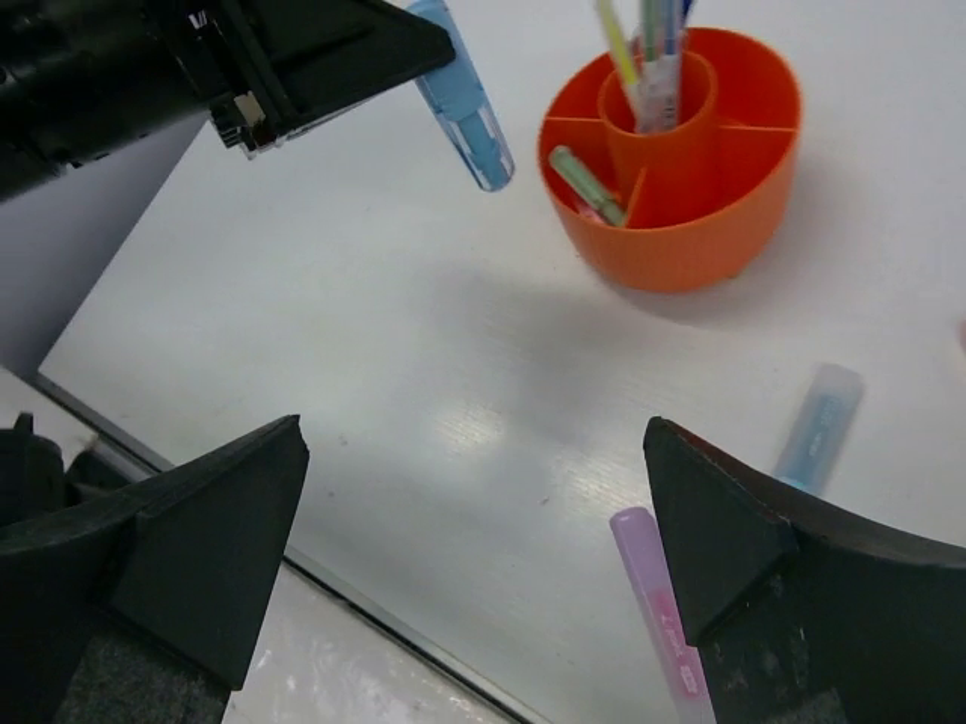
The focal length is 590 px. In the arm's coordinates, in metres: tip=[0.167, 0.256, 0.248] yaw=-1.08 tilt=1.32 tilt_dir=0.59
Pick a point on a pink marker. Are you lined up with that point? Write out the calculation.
Pink marker: at (636, 527)
Going straight down, the gripper lands at: (632, 543)
Gap right in the image: about 0.003 m
Gap up in the image: about 0.010 m
Image right, in the arm's axes = (cos(yaw), sin(yaw)) = (cos(-1.08), sin(-1.08)) = (0.471, -0.882)
Image up, in the arm's axes = (-sin(yaw), cos(yaw)) = (0.882, 0.471)
Move = gap right * image right + gap up * image up = 0.003 * (0.471, -0.882) + 0.010 * (0.882, 0.471) = (0.010, 0.002) m
Target = tip + move = (0.167, 0.256) + (0.010, 0.002) = (0.177, 0.258) m
Length of the move = sqrt(0.010^2 + 0.002^2) = 0.010 m
Lined up (within 0.02 m)? 0.010 < 0.02, so yes
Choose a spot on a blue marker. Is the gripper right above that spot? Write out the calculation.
Blue marker: at (455, 94)
Going straight down, the gripper lands at: (632, 543)
Gap right in the image: about -0.029 m
Gap up in the image: about 0.169 m
Image right, in the arm's axes = (cos(yaw), sin(yaw)) = (cos(-1.08), sin(-1.08)) = (0.471, -0.882)
Image up, in the arm's axes = (-sin(yaw), cos(yaw)) = (0.882, 0.471)
Move = gap right * image right + gap up * image up = -0.029 * (0.471, -0.882) + 0.169 * (0.882, 0.471) = (0.135, 0.105) m
Target = tip + move = (0.167, 0.256) + (0.135, 0.105) = (0.302, 0.361) m
Length of the move = sqrt(0.135^2 + 0.105^2) = 0.171 m
Lined up (within 0.02 m)? 0.171 >= 0.02, so no
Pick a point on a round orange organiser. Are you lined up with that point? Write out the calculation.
Round orange organiser: at (702, 187)
Going straight down, the gripper lands at: (632, 543)
Gap right in the image: about 0.069 m
Gap up in the image: about 0.189 m
Image right, in the arm's axes = (cos(yaw), sin(yaw)) = (cos(-1.08), sin(-1.08)) = (0.471, -0.882)
Image up, in the arm's axes = (-sin(yaw), cos(yaw)) = (0.882, 0.471)
Move = gap right * image right + gap up * image up = 0.069 * (0.471, -0.882) + 0.189 * (0.882, 0.471) = (0.199, 0.028) m
Target = tip + move = (0.167, 0.256) + (0.199, 0.028) = (0.366, 0.284) m
Length of the move = sqrt(0.199^2 + 0.028^2) = 0.201 m
Lined up (within 0.02 m)? 0.201 >= 0.02, so no
